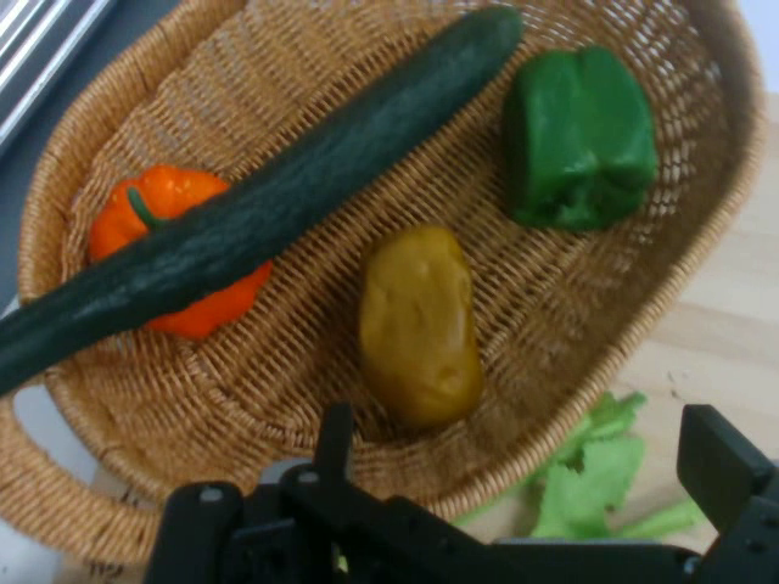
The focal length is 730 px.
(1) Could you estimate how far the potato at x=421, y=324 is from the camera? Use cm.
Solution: 32
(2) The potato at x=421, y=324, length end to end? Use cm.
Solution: 9
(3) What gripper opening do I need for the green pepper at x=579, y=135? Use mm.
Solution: 71
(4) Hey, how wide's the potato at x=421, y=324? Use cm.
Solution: 5
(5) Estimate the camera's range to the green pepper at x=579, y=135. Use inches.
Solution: 13
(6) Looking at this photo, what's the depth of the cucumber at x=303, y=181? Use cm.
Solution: 32
